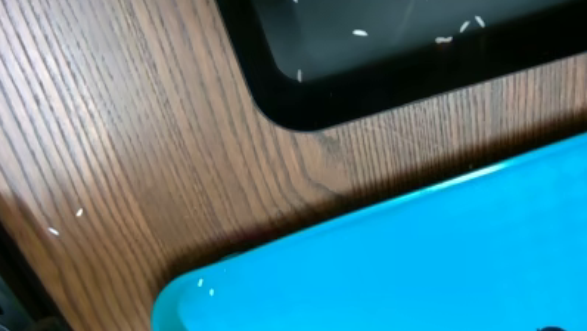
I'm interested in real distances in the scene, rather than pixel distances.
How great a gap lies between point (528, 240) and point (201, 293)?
209mm

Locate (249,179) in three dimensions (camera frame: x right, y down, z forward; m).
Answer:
(-0.025, 0.008, 0.274)

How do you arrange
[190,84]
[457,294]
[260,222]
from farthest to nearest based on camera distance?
1. [457,294]
2. [260,222]
3. [190,84]

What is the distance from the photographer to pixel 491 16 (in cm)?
23.0

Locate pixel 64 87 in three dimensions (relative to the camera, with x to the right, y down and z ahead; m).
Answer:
(-0.117, -0.040, 0.248)

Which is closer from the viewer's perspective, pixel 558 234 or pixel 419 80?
pixel 419 80

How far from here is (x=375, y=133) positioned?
0.26m

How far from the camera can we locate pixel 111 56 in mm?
241

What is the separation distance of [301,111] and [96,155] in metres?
0.12

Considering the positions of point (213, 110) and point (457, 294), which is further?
point (457, 294)

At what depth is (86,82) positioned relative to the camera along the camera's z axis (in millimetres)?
246

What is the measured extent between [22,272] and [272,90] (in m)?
0.20

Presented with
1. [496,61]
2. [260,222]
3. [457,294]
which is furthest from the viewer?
[457,294]

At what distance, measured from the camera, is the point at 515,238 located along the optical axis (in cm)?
29.2

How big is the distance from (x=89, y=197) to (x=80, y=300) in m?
0.08

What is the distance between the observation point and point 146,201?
280 millimetres

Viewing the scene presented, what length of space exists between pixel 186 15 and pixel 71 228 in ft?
0.48

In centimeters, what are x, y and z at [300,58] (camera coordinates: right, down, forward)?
(0.3, -5.3, 23.8)

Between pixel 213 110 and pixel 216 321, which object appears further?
pixel 216 321

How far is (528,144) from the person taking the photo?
0.871ft

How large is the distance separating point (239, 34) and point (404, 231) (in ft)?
0.50

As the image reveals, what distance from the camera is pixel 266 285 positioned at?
0.31 meters

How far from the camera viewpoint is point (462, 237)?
0.29 m
